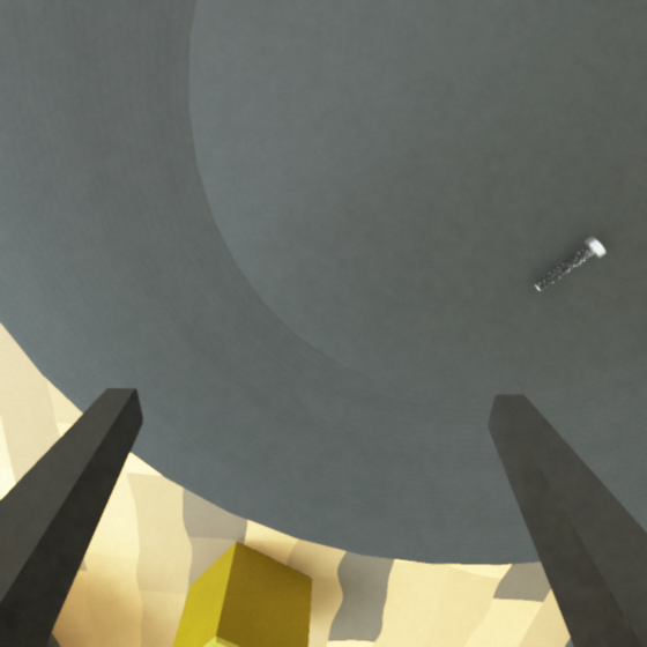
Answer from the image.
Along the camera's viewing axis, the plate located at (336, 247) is 4.9 inches out.
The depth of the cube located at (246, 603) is 6.7 inches.
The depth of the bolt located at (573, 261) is 4.7 inches.
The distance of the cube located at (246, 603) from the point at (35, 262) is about 5.3 inches.
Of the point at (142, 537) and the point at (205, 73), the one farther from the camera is the point at (142, 537).
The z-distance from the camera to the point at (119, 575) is 7.9 inches.
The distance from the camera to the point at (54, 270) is 4.5 inches.
